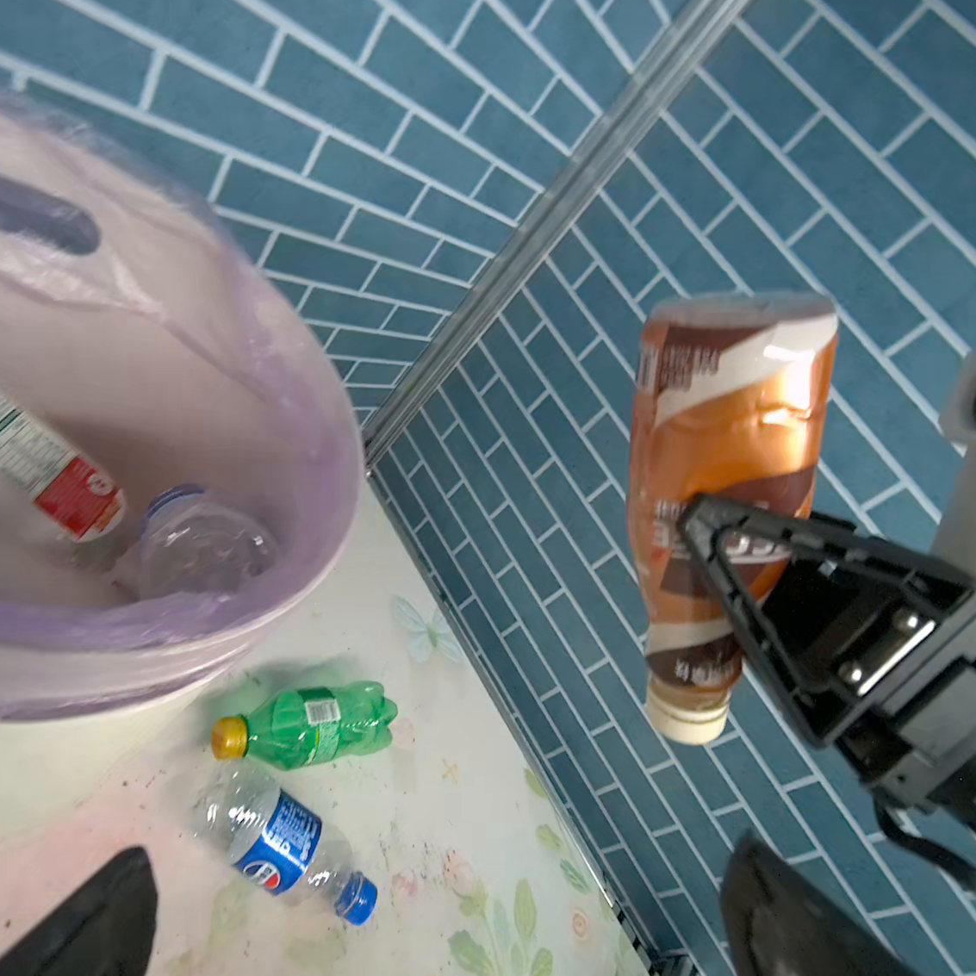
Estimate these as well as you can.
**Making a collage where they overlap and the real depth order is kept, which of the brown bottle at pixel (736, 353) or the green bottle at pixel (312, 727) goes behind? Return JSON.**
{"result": "the green bottle"}

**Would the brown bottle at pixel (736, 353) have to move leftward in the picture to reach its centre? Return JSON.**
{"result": "yes"}

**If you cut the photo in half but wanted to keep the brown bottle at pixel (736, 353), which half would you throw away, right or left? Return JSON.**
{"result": "left"}

